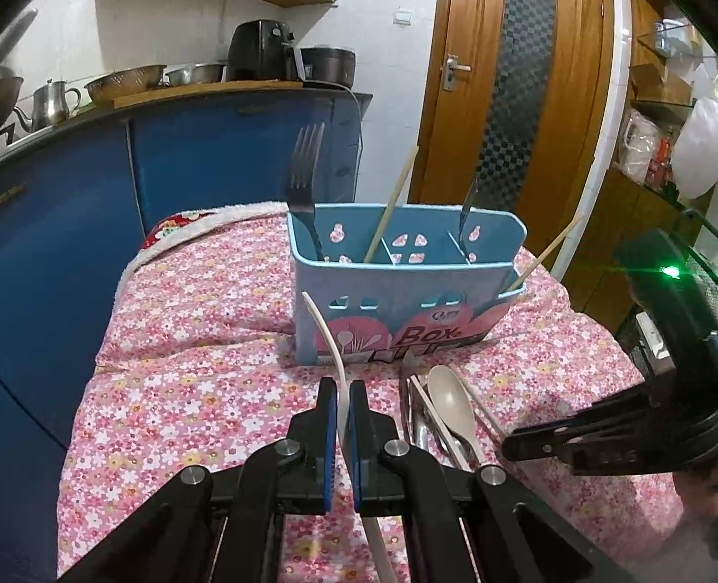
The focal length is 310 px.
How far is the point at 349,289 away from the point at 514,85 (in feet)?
4.81

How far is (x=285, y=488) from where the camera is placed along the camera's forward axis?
2.54 inches

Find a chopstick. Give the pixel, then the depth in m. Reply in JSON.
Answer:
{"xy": [391, 207], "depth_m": 0.211}

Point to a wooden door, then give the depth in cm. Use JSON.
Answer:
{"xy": [513, 77], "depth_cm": 101.4}

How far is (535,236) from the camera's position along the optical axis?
1.40 metres

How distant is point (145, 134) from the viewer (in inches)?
15.25

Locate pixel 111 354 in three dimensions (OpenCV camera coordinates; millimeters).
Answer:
(-236, 56, 220)

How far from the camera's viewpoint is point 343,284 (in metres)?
0.17

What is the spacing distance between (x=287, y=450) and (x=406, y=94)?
156.8 cm

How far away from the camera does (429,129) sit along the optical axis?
129.1cm

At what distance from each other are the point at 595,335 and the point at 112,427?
496 millimetres

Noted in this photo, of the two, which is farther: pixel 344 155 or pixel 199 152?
pixel 344 155

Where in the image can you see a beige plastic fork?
(328, 337)

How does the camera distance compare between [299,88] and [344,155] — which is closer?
[299,88]

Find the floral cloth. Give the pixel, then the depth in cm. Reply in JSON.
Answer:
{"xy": [188, 387], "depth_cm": 19.1}

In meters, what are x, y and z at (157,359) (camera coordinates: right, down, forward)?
(-0.185, 0.060, 0.234)

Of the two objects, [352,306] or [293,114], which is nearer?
[352,306]

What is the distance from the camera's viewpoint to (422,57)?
112.3 cm

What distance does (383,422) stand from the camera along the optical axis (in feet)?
0.30

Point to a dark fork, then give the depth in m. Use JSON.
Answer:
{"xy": [306, 187], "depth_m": 0.175}

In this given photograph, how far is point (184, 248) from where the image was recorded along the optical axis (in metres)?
0.35

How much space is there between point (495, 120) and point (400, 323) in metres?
1.40

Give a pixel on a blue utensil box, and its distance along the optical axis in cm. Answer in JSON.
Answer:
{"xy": [403, 297], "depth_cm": 19.0}
